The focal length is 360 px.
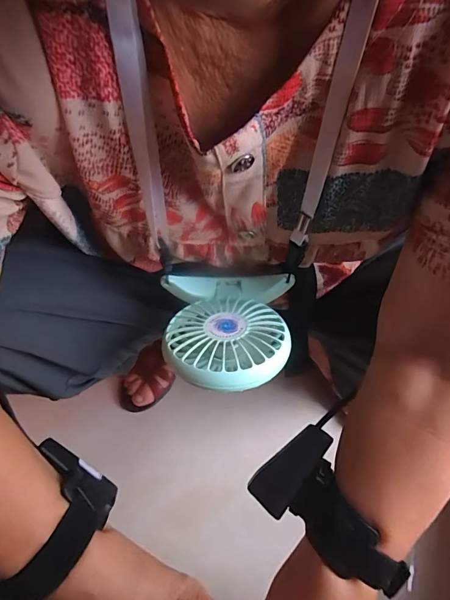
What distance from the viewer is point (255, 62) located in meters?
0.160

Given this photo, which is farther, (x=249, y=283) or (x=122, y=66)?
(x=249, y=283)

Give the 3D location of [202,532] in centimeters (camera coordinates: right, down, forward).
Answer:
(-3.0, 30.3, 46.3)

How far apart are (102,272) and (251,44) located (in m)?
0.194

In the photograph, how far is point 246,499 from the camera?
0.485 metres

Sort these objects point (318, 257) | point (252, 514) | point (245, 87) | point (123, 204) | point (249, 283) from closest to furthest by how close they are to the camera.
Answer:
point (245, 87), point (123, 204), point (318, 257), point (249, 283), point (252, 514)

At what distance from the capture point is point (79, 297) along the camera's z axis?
27.0cm

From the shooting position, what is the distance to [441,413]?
21.0 cm

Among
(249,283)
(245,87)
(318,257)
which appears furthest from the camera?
(249,283)

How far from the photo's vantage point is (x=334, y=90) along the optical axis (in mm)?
157

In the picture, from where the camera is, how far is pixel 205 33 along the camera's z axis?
15.0cm

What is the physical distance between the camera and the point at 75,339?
10.30 inches

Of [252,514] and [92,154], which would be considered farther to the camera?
[252,514]

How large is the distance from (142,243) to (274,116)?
122 millimetres

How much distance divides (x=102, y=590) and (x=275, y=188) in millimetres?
241

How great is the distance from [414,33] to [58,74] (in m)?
0.140

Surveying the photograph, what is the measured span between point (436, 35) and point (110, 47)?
5.02 inches

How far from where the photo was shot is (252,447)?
529mm

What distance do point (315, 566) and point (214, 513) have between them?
28.8cm

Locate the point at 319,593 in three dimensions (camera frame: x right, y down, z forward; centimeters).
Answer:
(5.8, 17.8, 21.6)

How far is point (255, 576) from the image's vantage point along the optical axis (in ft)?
1.402

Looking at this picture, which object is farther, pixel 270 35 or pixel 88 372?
pixel 88 372

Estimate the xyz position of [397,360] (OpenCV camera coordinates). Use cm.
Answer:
(11.1, 3.9, 22.9)
